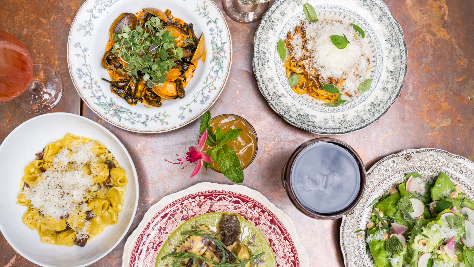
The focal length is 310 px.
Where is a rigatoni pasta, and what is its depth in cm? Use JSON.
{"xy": [72, 191], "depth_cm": 50.0}
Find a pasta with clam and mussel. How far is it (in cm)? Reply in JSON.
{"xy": [151, 56], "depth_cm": 47.7}
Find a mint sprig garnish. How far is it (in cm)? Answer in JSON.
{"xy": [222, 149], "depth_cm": 44.4}
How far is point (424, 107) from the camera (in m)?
0.577
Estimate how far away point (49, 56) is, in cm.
54.6
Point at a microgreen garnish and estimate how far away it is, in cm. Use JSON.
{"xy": [147, 51], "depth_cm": 48.3}
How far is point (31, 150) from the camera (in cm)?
51.9
